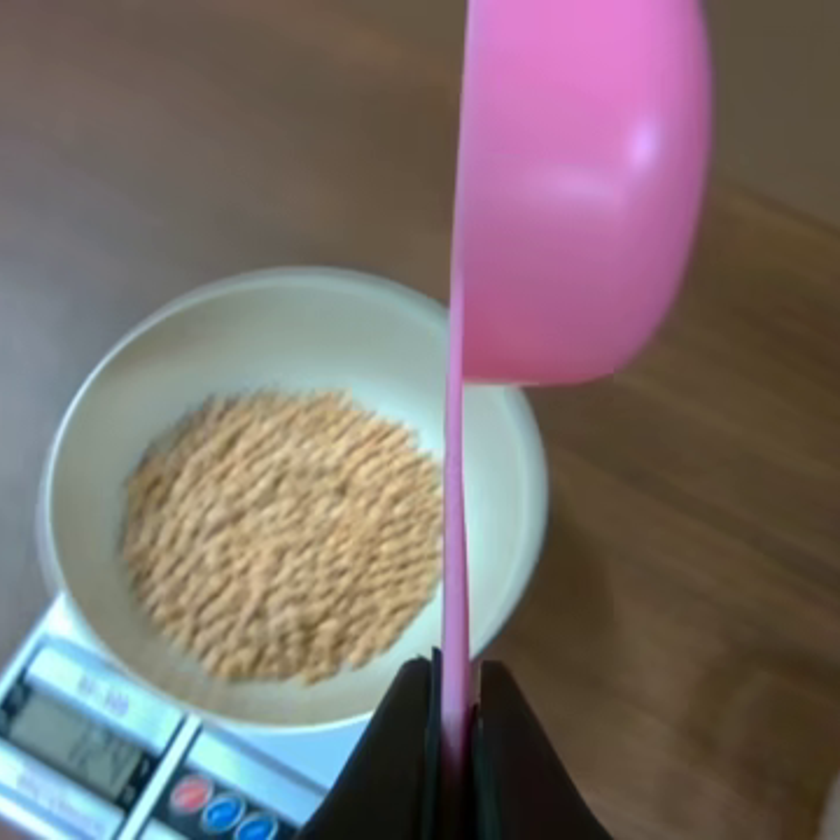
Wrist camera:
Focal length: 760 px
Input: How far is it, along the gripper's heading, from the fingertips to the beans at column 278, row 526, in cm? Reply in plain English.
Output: Depth-wise, along the approach, the beans at column 278, row 526 lies in front of the fingers by 18.3 cm.
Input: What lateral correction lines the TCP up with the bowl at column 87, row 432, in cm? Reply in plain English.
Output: The lateral offset of the bowl at column 87, row 432 from the gripper fingertips is 13.3 cm left.
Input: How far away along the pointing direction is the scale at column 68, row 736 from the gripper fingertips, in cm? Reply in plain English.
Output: Looking down the gripper's axis, the fingertips are behind the scale at column 68, row 736 by 14.2 cm.
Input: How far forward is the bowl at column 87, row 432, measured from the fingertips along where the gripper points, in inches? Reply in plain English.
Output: Along the tool axis, the bowl at column 87, row 432 sits beyond the tool tip by 6.7 in.
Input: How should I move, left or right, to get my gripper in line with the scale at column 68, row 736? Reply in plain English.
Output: Relative to my fingers, the scale at column 68, row 736 is on my left.
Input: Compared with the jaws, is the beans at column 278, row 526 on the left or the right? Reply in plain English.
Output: With respect to the fingers, the beans at column 278, row 526 is located on the left.
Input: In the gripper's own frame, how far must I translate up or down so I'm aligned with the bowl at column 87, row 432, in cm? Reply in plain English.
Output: The gripper's vertical error to the bowl at column 87, row 432, expressed in its own frame, is 4.6 cm down.
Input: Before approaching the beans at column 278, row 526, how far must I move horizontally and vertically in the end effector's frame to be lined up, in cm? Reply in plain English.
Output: In the gripper's frame, pointing the fingers straight at the beans at column 278, row 526 calls for a shift of 7.1 cm left and 9.2 cm down.
